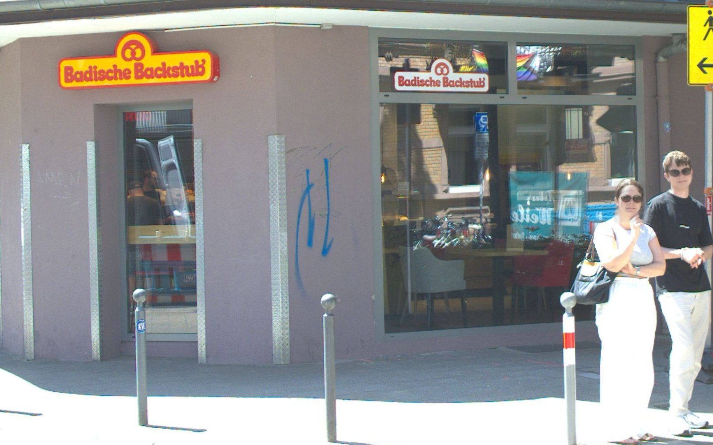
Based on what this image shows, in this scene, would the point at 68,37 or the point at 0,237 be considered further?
the point at 0,237

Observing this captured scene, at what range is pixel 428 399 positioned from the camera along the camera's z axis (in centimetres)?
1158

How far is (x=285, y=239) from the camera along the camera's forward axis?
44.4ft

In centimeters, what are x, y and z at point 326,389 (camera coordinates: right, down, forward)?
(-24, 131, 1204)

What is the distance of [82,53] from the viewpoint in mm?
14288

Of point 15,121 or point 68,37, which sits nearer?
point 68,37

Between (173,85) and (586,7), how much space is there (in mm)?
4188

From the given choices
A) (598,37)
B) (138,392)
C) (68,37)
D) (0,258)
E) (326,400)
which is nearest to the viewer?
(326,400)

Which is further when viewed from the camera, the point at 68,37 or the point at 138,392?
the point at 68,37

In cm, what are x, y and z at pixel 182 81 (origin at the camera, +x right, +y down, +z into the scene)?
(-156, -127, 1374)

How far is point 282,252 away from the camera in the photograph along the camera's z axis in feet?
44.7

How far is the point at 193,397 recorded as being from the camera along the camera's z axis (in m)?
12.0

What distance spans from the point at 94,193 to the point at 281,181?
6.19 feet

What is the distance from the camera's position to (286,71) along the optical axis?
1351cm

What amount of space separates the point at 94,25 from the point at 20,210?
297 centimetres

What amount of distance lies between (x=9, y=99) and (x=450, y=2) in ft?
21.1

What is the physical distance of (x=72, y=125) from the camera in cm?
1433

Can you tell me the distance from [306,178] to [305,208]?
0.27 meters

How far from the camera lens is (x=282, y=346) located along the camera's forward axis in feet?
44.5

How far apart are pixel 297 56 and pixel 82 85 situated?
2.08 m

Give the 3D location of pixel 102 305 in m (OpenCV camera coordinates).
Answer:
(-2.37, 0.77, 14.21)

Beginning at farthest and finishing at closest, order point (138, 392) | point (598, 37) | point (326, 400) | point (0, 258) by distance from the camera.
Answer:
1. point (0, 258)
2. point (598, 37)
3. point (138, 392)
4. point (326, 400)

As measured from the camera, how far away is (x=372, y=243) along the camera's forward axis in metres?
13.9
